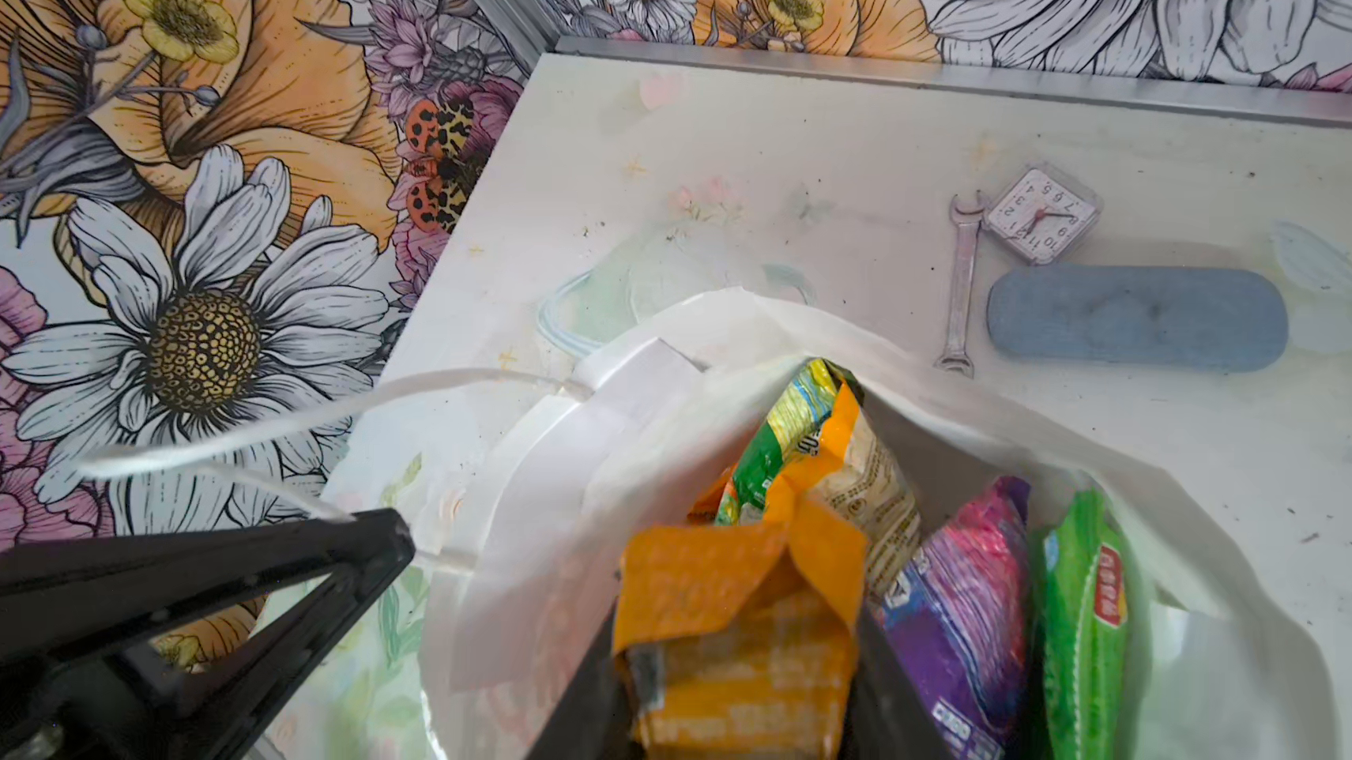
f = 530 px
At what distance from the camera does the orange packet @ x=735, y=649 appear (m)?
0.064 metres
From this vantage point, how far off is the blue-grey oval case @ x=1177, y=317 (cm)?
32.4 centimetres
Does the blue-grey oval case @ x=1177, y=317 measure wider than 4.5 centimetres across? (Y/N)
Y
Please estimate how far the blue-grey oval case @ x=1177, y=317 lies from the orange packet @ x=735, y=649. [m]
0.375 metres
